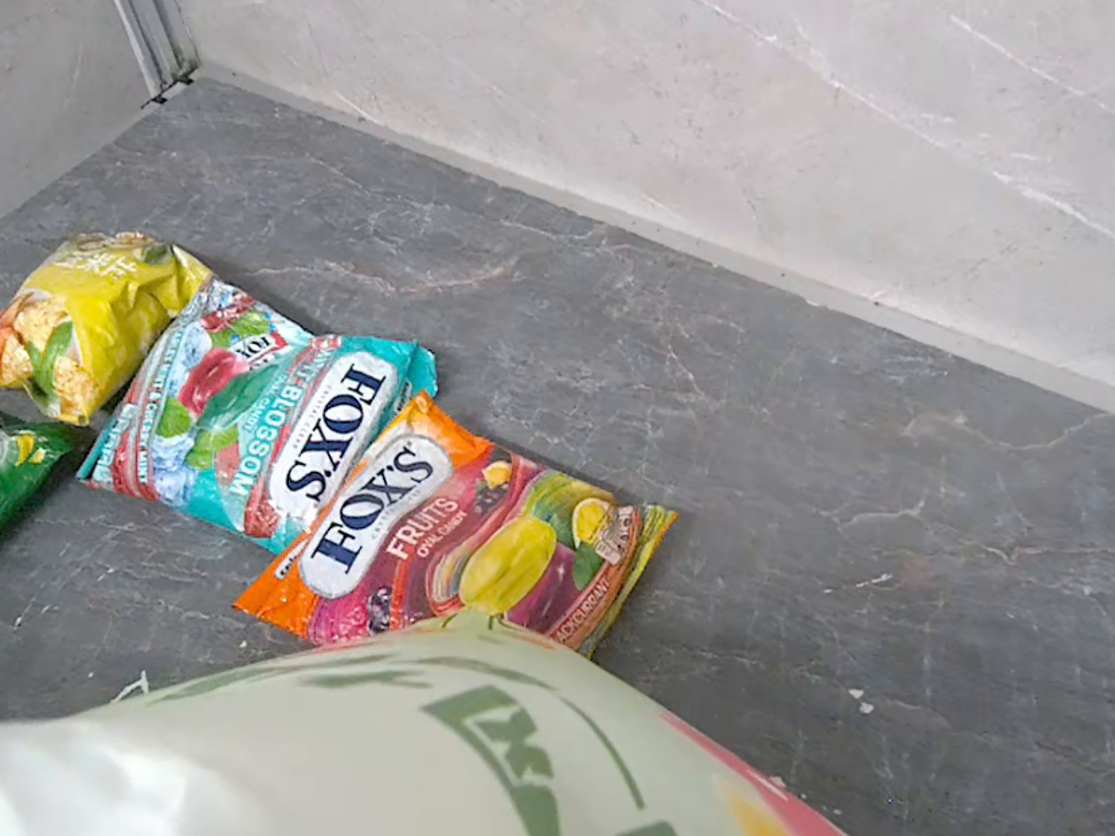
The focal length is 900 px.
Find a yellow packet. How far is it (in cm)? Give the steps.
Pixel: (67, 340)
Endpoints: (26, 279), (133, 371)
Size in the image = √((133 − 26)² + (371 − 279)²) = 141 px
True size ≈ 7.9 cm
Distance = focal length × true size / size in the image = 900 × 7.9 / 141 = 50.4 cm
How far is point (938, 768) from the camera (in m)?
0.369
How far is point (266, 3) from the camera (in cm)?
65.8
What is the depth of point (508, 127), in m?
0.606
